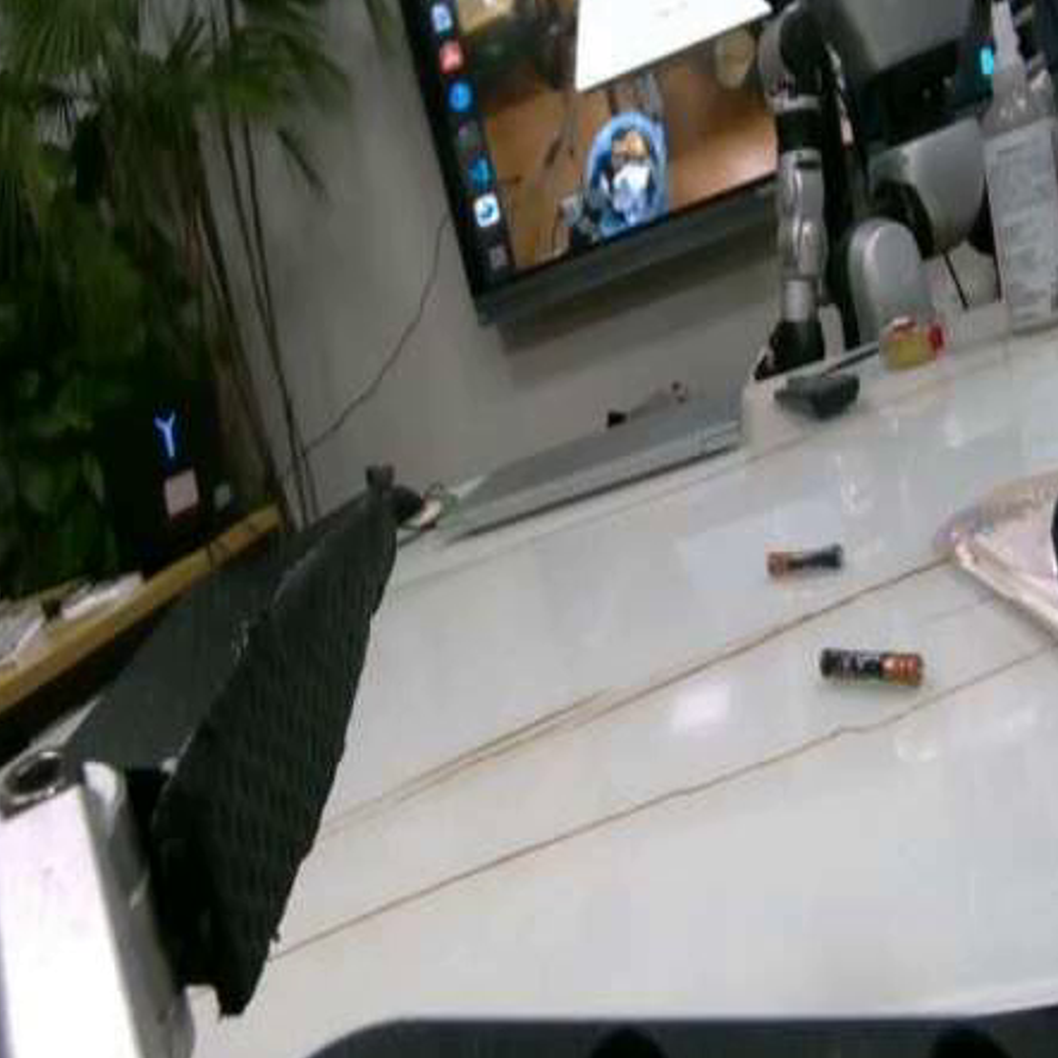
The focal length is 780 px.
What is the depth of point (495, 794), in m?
0.34
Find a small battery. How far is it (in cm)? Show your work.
Location: (837, 662)
Edges: (820, 665), (922, 669)
Span in pixels = √((922 − 820)² + (669 − 665)²) = 102 px
Physical span ≈ 4.2 cm
Depth = focal length × physical span ÷ span in pixels = 780 × 4.2 ÷ 102 = 32.1 cm
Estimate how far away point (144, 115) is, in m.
2.27
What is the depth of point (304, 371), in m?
2.66
